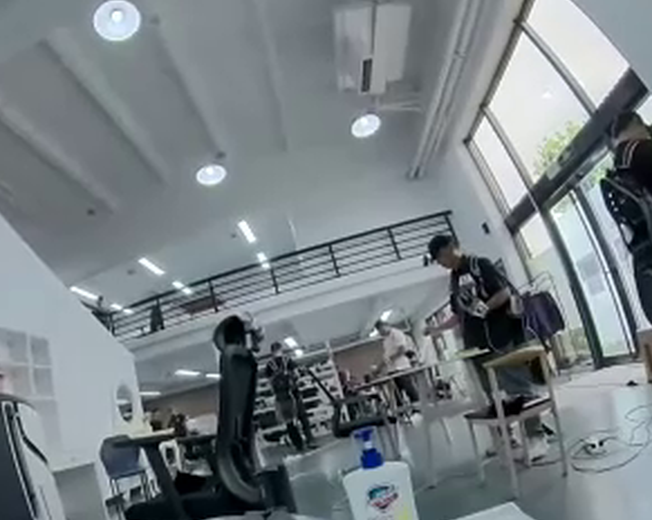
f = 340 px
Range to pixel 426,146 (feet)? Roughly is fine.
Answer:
22
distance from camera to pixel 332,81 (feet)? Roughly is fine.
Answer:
20
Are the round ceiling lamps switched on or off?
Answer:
Switched on
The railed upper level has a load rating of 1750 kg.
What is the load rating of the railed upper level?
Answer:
1750 kg
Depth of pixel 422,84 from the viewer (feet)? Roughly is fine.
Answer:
20
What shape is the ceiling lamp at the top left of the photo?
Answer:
It is round.
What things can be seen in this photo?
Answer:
There is a pump bottle, chairs, tables, several people, shelves, a railing, ceiling lights, tall windows and cables on the floor.
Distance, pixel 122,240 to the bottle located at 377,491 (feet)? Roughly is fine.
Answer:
25
